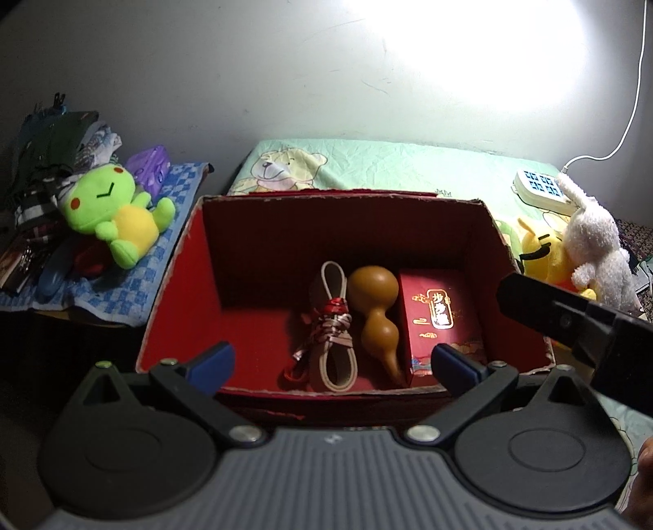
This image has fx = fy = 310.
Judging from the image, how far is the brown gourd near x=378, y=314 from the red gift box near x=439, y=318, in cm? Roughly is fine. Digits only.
6
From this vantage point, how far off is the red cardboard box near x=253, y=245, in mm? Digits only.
313
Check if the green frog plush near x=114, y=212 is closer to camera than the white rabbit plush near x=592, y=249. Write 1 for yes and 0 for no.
0
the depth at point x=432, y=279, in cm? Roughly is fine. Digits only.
32
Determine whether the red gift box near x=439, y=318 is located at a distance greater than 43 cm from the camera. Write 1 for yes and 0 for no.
0
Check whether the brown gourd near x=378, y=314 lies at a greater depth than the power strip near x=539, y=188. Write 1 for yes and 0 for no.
0
